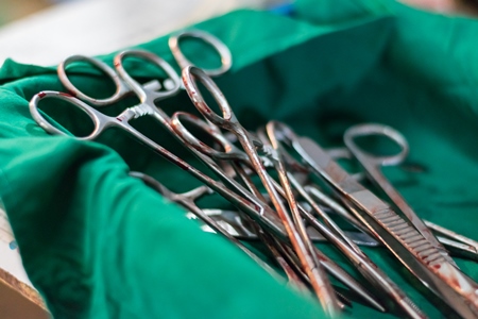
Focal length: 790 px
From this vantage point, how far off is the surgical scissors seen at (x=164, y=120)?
Somewhere near 0.304 meters.
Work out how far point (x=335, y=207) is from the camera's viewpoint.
Roughly 0.315 meters.
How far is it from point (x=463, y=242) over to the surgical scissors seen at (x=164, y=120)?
0.125 meters
